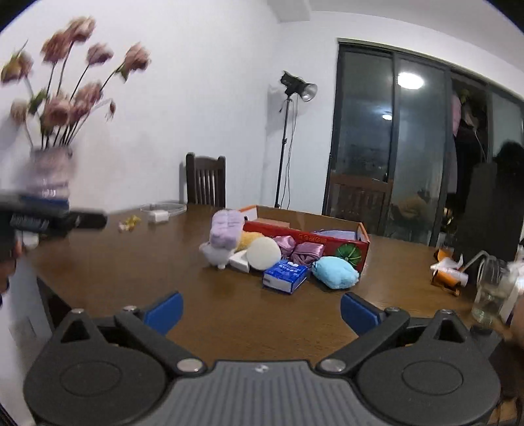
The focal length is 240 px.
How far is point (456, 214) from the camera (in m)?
2.055
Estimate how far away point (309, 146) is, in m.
2.035
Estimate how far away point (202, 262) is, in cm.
46.6
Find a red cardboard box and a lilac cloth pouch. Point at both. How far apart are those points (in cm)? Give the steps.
Red cardboard box: at (255, 223), depth ≈ 52.4 cm
Lilac cloth pouch: at (306, 253), depth ≈ 45.4 cm
Offset in the image plane ≈ 11.5 cm
Depth offset = 52.4 - 45.4 = 7.0 cm
Distance = sqrt(offset in the image plane^2 + depth offset^2) = sqrt(11.5^2 + 7.0^2) = 13.5 cm
